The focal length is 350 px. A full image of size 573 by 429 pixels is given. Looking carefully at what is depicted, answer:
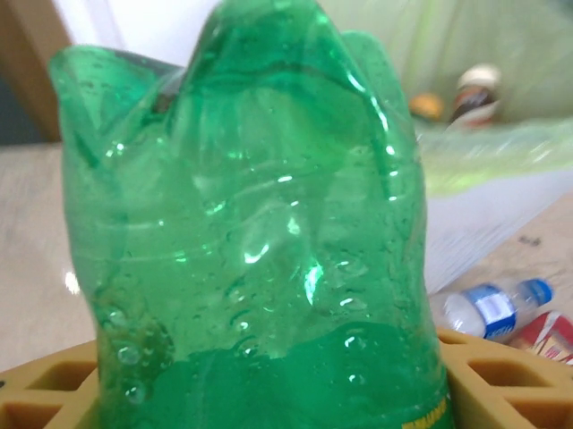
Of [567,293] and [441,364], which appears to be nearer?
[441,364]

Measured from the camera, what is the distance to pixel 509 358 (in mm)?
67

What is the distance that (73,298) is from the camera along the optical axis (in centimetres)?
40.7

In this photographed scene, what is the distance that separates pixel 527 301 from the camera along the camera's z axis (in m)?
0.38

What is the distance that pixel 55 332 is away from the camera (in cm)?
38.3

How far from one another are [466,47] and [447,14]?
38 mm

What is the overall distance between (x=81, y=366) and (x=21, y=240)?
0.48 meters

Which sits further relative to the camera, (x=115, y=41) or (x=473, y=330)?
(x=115, y=41)

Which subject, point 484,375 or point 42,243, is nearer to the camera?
point 484,375

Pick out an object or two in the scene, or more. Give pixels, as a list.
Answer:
- green bottle [251,250]

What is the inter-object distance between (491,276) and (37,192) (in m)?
0.64

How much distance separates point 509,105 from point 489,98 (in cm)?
1.9

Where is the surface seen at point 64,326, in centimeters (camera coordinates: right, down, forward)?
(-24.5, 12.9, 38.8)

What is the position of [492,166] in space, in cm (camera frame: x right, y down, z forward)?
(9.6, -2.1, 15.8)

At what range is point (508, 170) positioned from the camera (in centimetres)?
16.2

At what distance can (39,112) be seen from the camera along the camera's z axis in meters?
1.20

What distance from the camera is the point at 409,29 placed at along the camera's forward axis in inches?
13.98

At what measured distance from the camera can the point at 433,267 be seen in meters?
0.31
